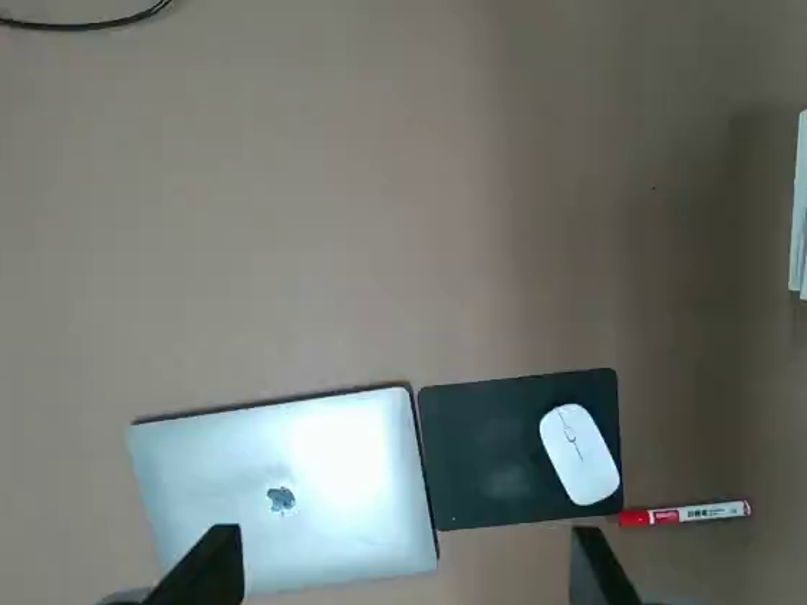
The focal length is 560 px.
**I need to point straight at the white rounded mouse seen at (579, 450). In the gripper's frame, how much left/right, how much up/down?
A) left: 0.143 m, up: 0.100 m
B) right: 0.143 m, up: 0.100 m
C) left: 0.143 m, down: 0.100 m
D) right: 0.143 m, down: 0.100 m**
D

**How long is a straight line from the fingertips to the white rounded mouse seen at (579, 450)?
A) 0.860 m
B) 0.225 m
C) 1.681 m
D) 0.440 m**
D

